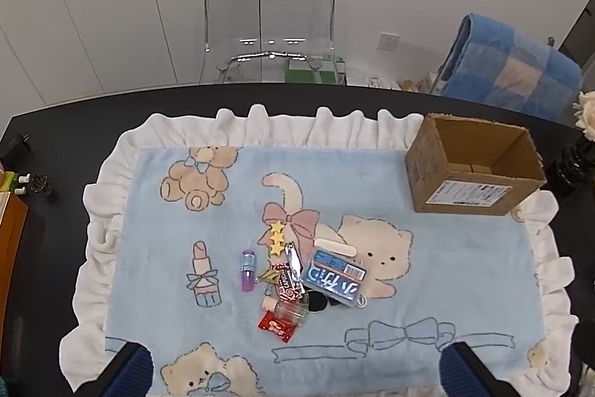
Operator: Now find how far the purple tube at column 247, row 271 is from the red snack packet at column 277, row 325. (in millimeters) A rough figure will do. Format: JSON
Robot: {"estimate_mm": 81}
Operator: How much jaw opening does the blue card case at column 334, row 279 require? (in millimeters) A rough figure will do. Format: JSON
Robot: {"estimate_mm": 69}
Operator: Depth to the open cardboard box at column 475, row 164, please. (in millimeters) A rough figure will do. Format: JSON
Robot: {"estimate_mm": 520}
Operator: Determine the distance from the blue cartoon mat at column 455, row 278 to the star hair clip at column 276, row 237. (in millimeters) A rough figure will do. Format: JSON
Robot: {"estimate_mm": 264}
